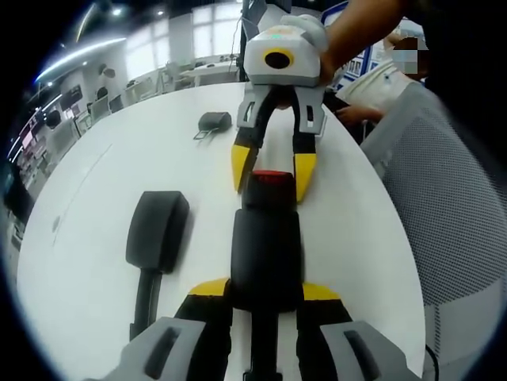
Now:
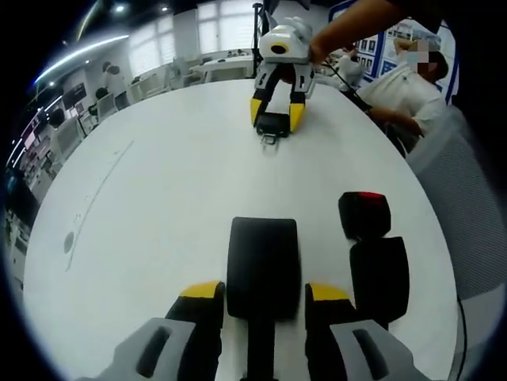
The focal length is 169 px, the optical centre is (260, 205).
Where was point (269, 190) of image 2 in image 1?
[192, 171]
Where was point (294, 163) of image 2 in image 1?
[222, 150]
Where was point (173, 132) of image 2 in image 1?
[142, 132]
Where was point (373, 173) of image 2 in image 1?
hidden
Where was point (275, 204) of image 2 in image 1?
[191, 182]
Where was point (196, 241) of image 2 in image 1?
[130, 210]
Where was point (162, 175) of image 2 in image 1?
[124, 166]
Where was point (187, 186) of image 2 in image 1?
[137, 173]
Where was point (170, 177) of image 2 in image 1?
[129, 167]
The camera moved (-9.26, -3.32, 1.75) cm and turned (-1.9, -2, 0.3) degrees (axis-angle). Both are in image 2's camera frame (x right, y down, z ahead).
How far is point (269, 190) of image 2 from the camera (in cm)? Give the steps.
In image 1: (192, 171)
Lens distortion: too large to triangulate
Depth: about 18.8 cm
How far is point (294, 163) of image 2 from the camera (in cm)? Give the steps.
In image 1: (222, 150)
Lens distortion: small
With the camera's turn undone = (222, 150) rotated by (1.9, 2, -0.3) degrees = (227, 144)
Disparity in x = 227 - 294 = -67 px
Pixels from centre = 227 - 260 = -33 px
Depth = (focal length * move right - pixels from centre * move ahead) / disparity = (169 * (-9.26) - (-33) * 1.75) / (-67) = (-1564.94 - (-57.75)) / (-67) = -1507.19 / (-67) = 22.5 cm
